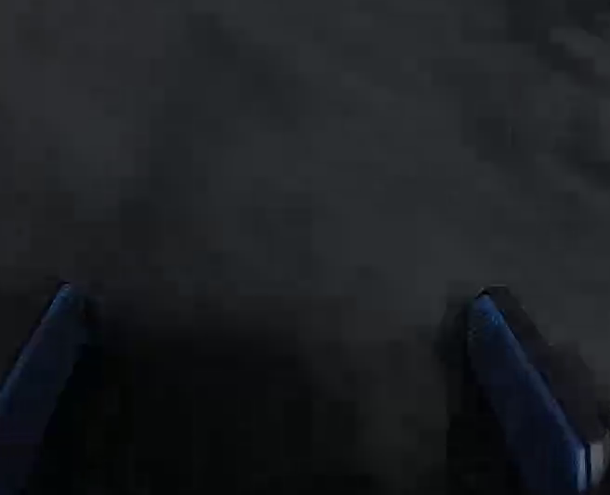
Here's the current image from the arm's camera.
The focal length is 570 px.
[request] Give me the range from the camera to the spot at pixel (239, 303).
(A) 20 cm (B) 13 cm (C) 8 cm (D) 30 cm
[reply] (B)
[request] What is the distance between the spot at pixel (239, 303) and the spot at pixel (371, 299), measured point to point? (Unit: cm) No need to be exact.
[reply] 3 cm
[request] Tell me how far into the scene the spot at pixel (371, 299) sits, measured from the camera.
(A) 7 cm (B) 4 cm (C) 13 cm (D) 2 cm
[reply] (C)
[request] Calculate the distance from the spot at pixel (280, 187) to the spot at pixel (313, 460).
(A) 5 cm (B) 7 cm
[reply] (B)
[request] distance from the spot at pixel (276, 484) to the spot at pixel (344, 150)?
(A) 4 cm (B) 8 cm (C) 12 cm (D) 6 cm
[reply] (B)
